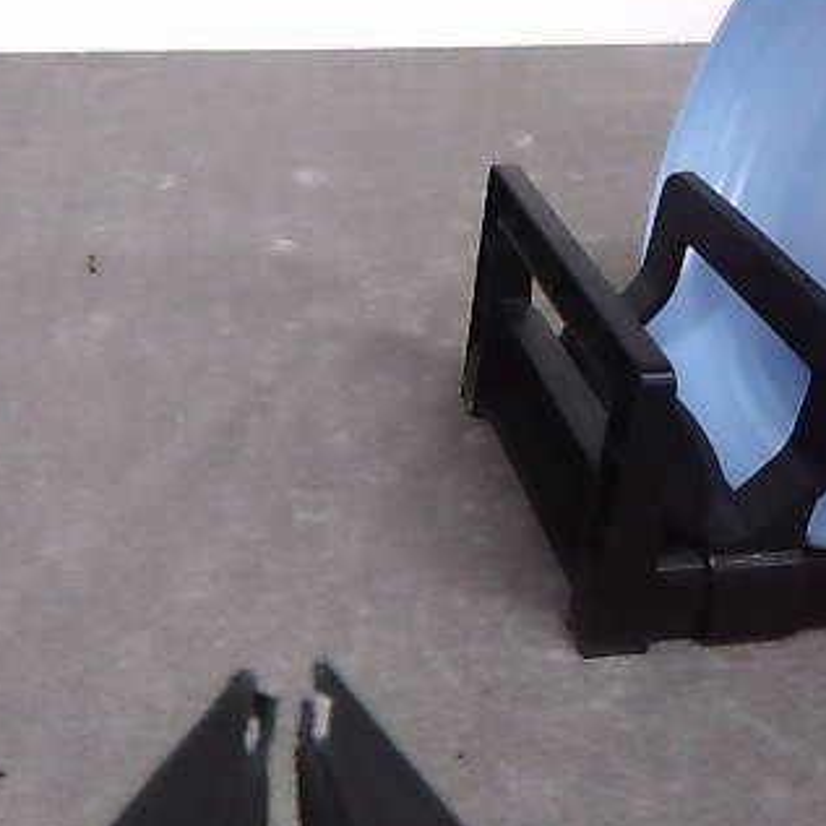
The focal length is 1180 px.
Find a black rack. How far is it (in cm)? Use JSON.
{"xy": [676, 553], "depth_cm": 28.5}
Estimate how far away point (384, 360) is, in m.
0.40
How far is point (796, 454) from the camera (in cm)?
27.8
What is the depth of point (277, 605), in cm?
30.1
